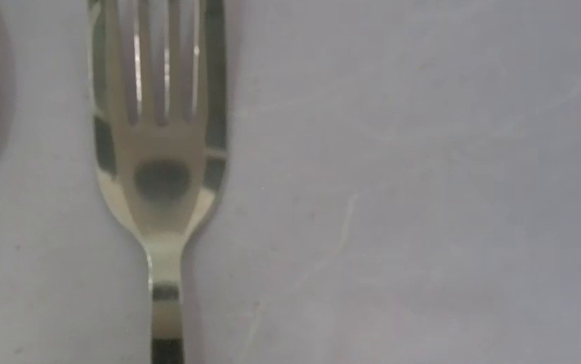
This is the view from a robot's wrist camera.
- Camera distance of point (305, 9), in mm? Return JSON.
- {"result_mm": 88}
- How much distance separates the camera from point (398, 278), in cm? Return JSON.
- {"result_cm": 9.4}
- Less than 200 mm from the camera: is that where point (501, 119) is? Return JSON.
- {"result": true}
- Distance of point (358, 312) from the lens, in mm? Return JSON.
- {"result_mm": 92}
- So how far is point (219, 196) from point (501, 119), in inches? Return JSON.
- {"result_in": 2.0}
